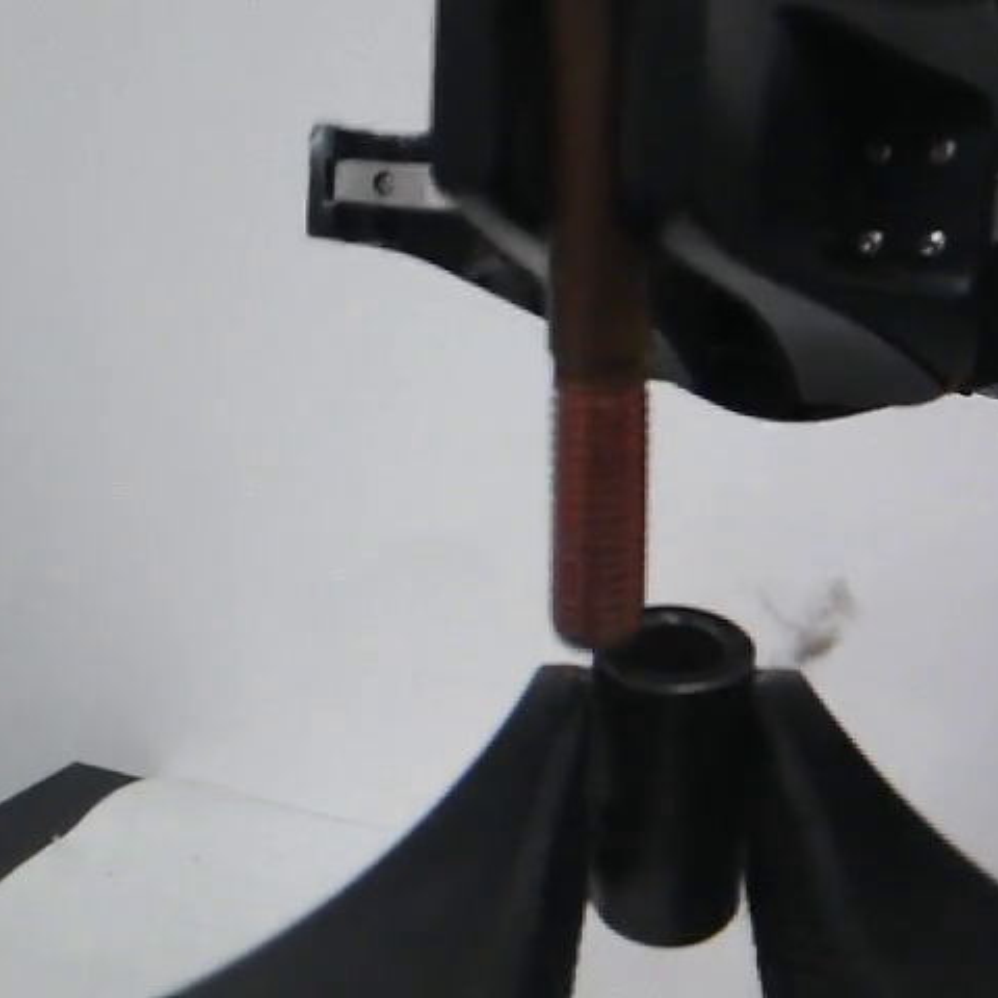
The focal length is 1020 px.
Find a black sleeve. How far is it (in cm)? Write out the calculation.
Pixel: (670, 799)
Edge pixels: (666, 947), (681, 609)
Size in the image = √((681 - 666)² + (947 - 609)²) = 338 px
Real size ≈ 3.6 cm
Depth = focal length · real size / size in the image = 1020 · 3.6 / 338 = 10.9 cm
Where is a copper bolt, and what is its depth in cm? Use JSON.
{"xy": [599, 522], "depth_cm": 8.9}
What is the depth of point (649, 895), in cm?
10.7
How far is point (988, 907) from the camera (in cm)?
7.1
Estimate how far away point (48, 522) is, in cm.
79.6
